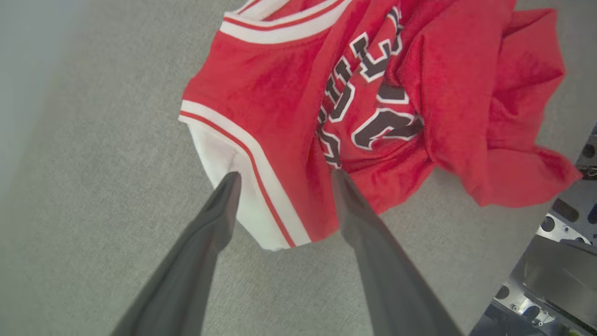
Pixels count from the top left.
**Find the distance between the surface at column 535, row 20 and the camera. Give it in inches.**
Roughly 5.3 in

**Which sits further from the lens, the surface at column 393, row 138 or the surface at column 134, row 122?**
The surface at column 134, row 122

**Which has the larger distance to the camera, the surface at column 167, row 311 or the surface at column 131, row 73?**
The surface at column 131, row 73

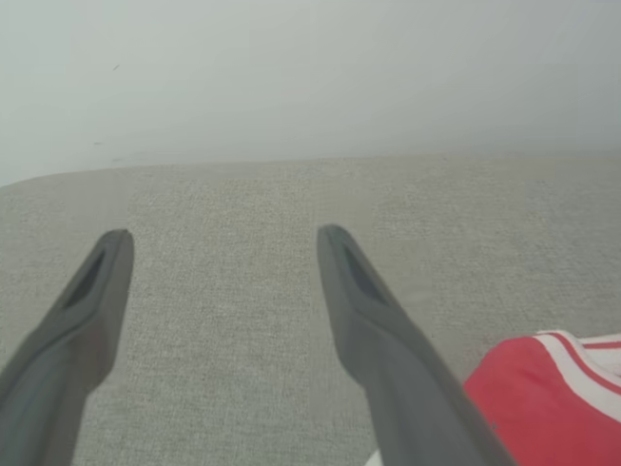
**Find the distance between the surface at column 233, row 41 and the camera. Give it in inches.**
Roughly 21.8 in

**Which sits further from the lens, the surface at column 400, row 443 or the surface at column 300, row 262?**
The surface at column 300, row 262

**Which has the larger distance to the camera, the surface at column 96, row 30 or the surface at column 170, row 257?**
The surface at column 96, row 30

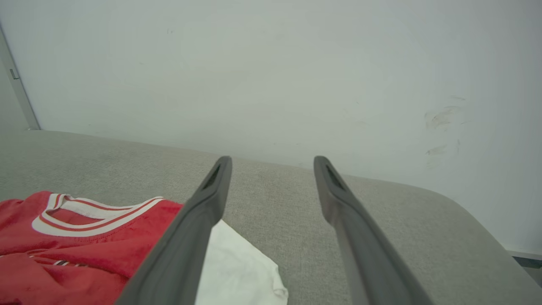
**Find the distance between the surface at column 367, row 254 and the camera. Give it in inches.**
Roughly 2.4 in

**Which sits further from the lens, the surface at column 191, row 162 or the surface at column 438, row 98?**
The surface at column 438, row 98

